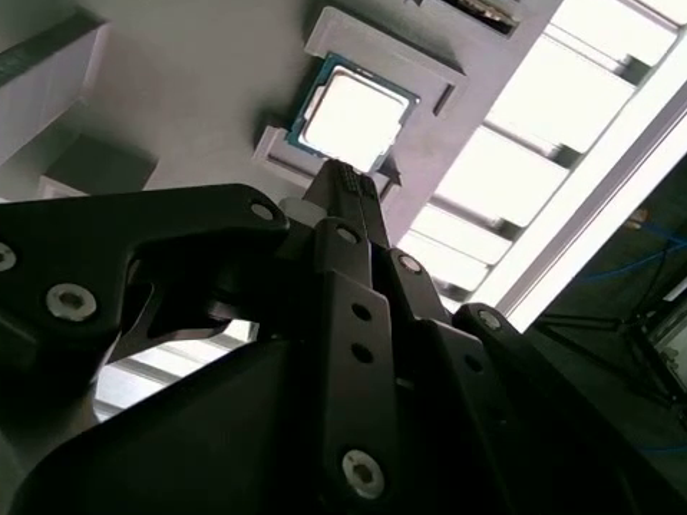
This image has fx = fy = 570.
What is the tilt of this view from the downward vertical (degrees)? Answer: 36
